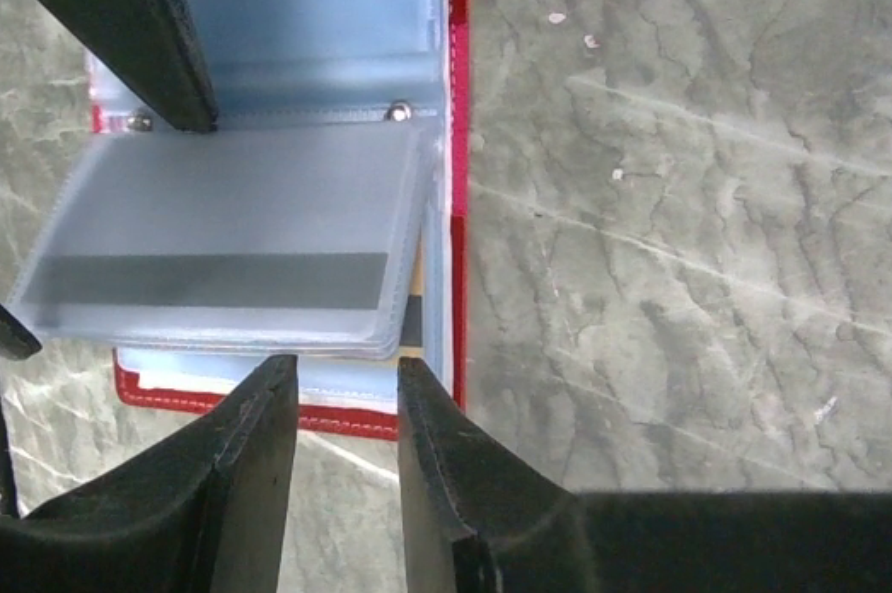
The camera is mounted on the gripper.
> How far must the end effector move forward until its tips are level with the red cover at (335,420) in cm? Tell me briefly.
Looks like 1.5 cm.
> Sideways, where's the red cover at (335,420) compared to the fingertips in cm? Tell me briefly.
About 0.4 cm left.
